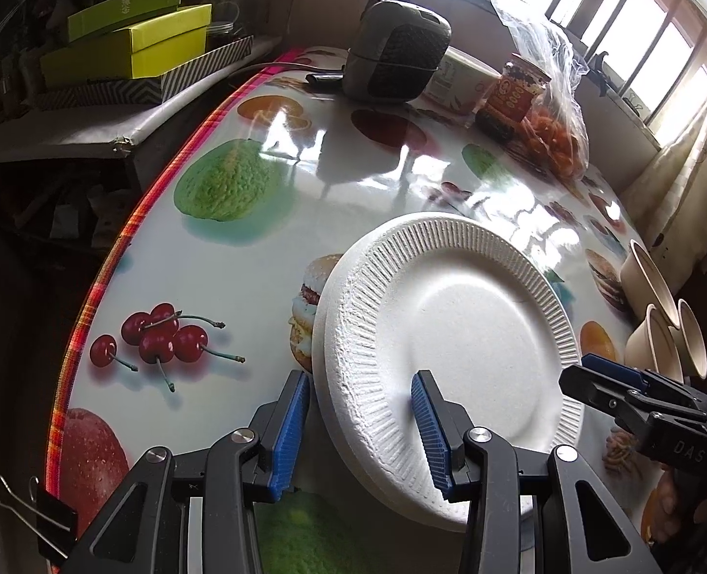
1. In this picture, how far from the camera is the jar near (511, 97)? A rough figure will do.
301 millimetres.
2. Need the closer of pixel (429, 215) and the dark fan heater near (394, 57) to the camera.
Pixel (429, 215).
3. Looking at this photo, would you say pixel (392, 162) is nearer to the camera than the table near (243, 267)? (Y/N)
N.
4. Range to the white foam plate near (462, 330)? A rough figure will do.
150 millimetres.
5. Estimate how far from the lens pixel (597, 425) is. A rough figure will do.
157 millimetres.
6. Not the pixel distance, the real one: how far is the white foam plate near (462, 330) from the table near (243, 267)? A rough figure will do.
122 millimetres.
7. Which has the lower depth value, pixel (119, 241) or pixel (401, 553)?
Pixel (401, 553).
